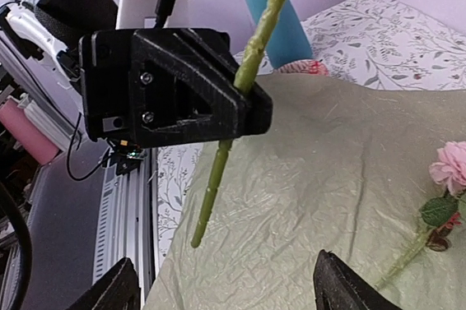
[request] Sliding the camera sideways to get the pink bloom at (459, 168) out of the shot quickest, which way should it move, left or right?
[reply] left
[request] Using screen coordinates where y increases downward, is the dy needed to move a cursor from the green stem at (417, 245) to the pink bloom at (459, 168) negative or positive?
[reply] negative
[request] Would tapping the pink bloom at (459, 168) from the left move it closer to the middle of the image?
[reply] no
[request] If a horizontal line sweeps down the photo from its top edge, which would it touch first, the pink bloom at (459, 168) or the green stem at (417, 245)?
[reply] the pink bloom
